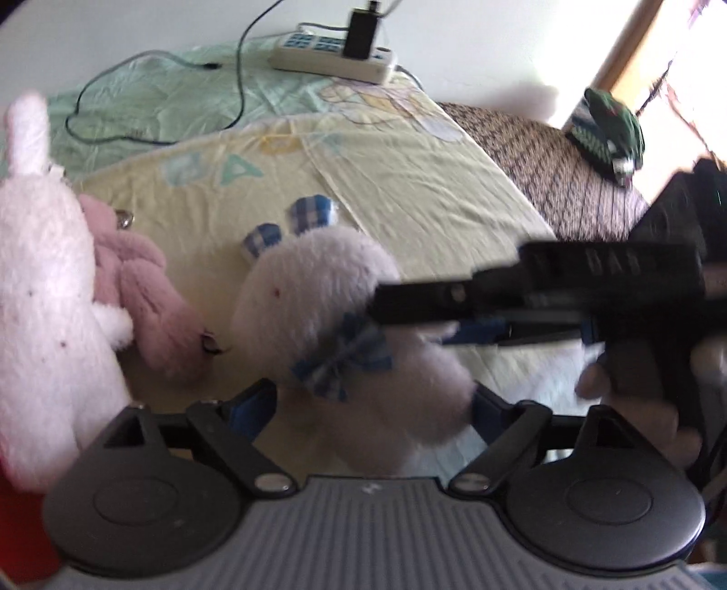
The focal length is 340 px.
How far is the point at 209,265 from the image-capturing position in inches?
7.72

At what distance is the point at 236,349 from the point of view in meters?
0.174

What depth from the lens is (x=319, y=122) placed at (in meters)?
0.296

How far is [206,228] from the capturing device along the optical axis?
8.22 inches

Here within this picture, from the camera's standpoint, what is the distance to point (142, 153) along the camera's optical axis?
231mm

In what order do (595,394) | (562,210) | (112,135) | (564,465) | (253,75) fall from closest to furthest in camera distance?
1. (564,465)
2. (595,394)
3. (112,135)
4. (253,75)
5. (562,210)

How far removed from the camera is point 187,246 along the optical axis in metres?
0.198

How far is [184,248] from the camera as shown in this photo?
197 millimetres

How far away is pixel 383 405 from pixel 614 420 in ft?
0.295

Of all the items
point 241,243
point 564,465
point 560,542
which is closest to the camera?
point 560,542

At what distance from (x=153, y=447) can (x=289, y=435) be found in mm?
99

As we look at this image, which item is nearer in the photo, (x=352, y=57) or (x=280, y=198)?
(x=280, y=198)

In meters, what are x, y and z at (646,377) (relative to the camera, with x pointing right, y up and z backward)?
(0.117, -0.033, -0.108)

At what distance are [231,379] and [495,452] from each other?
0.462ft

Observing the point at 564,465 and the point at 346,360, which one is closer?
the point at 564,465

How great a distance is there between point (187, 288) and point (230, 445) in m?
0.144

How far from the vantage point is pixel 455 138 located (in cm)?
34.6

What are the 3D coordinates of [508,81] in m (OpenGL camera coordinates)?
(0.364, 0.598, -0.725)

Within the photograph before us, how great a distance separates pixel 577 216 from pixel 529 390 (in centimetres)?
54.3

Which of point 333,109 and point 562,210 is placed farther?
point 562,210

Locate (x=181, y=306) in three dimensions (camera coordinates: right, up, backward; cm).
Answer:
(-9.6, -0.3, -15.0)

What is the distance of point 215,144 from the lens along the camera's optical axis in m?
0.249

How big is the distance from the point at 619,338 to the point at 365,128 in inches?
11.68
